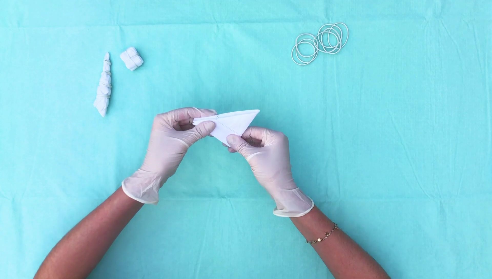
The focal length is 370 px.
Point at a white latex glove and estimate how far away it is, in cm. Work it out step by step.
Pixel: (166, 151)
Opposite edges: (132, 198), (197, 108)
Size in the image = sqrt((197 - 132)**2 + (198 - 108)**2) = 111 px
Actual size ~ 18.6 cm
Distance = focal length * actual size / size in the image = 370 * 18.6 / 111 = 62.0 cm
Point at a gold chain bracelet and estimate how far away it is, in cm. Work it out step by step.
Pixel: (326, 236)
Opposite edges: (306, 242), (337, 227)
Size in the image = sqrt((337 - 306)**2 + (242 - 227)**2) = 34 px
Actual size ~ 5.9 cm
Distance = focal length * actual size / size in the image = 370 * 5.9 / 34 = 64.2 cm
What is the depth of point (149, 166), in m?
0.614
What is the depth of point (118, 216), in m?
0.605
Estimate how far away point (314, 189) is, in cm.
67.9
